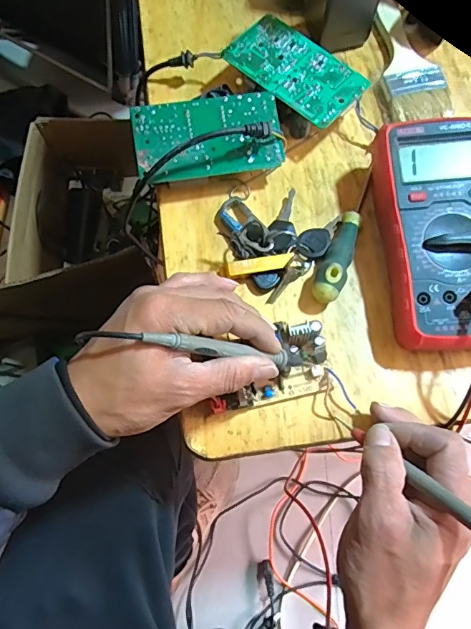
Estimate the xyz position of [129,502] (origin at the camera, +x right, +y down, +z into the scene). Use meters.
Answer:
(-0.089, 0.158, 0.383)

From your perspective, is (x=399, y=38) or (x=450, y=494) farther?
(x=399, y=38)

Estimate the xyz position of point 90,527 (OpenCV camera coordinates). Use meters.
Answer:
(-0.118, 0.174, 0.372)

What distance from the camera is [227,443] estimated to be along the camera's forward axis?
341 mm

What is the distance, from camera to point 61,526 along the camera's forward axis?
372mm

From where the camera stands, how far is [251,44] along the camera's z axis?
42.4 cm

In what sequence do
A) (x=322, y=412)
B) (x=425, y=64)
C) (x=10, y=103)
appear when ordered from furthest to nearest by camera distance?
(x=10, y=103) > (x=425, y=64) > (x=322, y=412)

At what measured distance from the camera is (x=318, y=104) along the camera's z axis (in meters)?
0.40

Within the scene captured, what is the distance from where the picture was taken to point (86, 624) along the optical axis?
1.181ft

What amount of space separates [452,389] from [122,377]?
0.824ft

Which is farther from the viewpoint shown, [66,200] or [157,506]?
[66,200]

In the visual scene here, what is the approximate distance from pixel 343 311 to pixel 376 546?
7.06 inches

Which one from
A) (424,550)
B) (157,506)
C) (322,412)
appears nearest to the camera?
(424,550)

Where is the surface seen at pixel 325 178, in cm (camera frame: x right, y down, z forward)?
(8.2, -12.4, 41.7)

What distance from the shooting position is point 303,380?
0.35m

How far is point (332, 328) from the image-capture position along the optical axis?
0.37 metres

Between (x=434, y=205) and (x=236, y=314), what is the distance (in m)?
0.18

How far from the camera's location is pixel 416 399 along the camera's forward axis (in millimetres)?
350

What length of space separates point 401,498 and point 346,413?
0.09 meters

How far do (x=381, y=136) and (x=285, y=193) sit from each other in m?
0.09

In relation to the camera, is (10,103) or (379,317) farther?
(10,103)

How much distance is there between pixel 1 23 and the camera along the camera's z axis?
1.12 meters

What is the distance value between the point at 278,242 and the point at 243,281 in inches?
1.76
